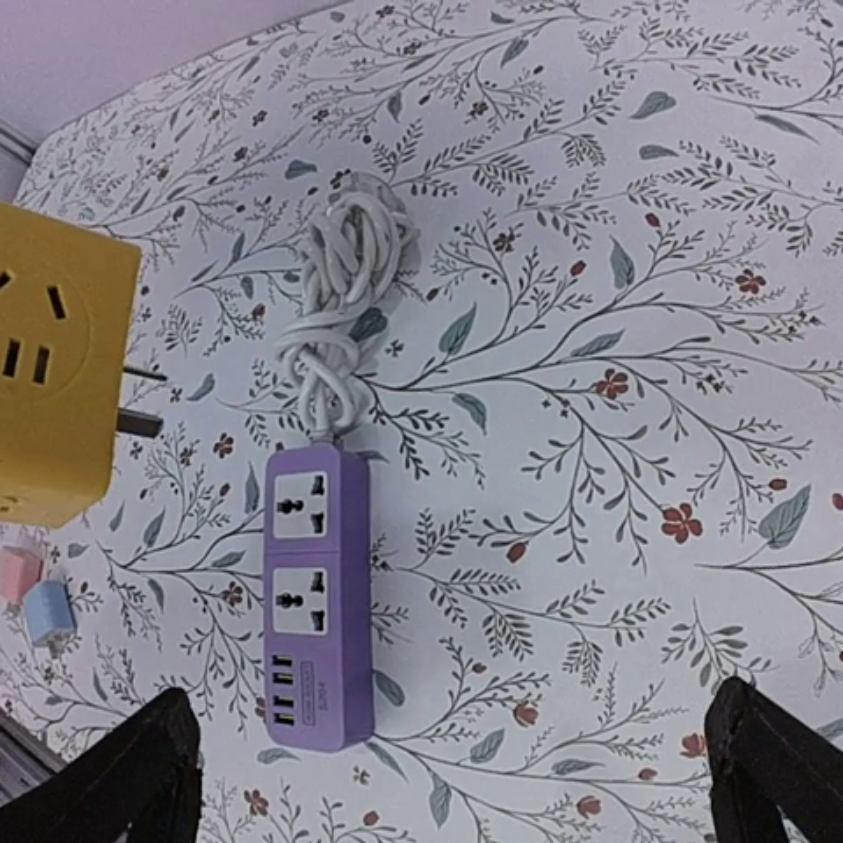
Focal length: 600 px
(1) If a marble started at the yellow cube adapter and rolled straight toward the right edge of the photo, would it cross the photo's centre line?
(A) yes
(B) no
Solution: A
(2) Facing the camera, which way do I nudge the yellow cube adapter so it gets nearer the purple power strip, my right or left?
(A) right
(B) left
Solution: B
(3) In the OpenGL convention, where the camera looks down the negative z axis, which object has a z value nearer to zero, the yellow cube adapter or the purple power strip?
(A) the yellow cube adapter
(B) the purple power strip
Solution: A
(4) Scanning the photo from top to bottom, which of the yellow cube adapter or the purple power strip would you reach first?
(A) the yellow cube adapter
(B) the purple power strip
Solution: A
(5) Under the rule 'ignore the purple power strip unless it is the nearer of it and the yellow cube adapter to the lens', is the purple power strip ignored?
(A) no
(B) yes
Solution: B
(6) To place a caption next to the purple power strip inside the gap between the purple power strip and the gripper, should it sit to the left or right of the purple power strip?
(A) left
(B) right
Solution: B
